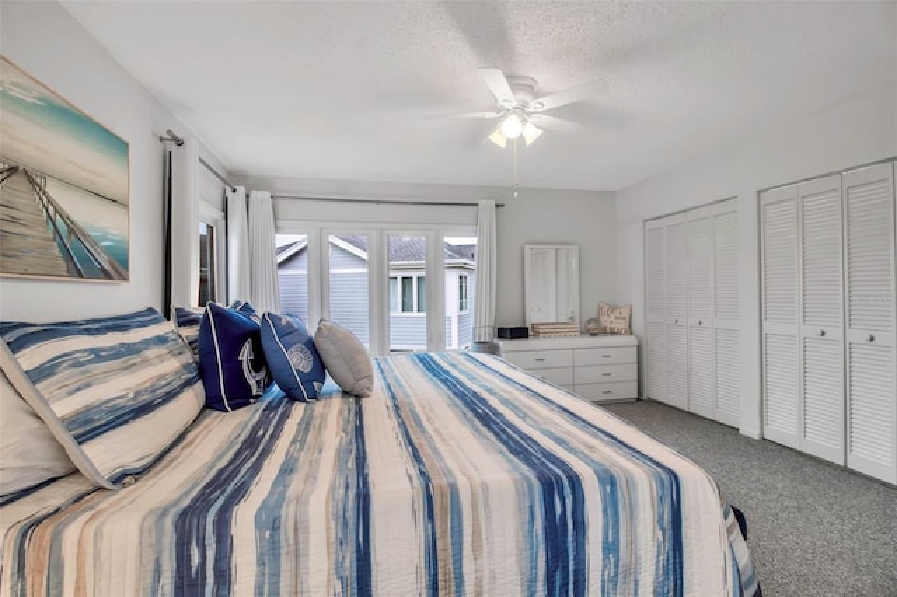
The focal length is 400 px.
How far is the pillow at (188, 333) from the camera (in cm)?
181.0
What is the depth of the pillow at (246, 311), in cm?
234.4
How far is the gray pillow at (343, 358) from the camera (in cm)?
185.8
